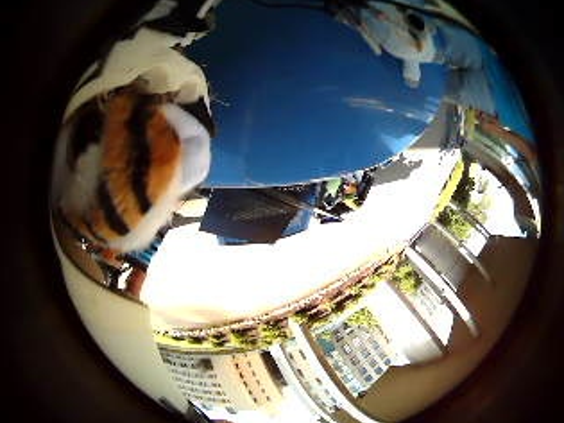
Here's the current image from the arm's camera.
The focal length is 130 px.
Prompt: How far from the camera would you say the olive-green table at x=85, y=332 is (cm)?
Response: no olive-green table in this image

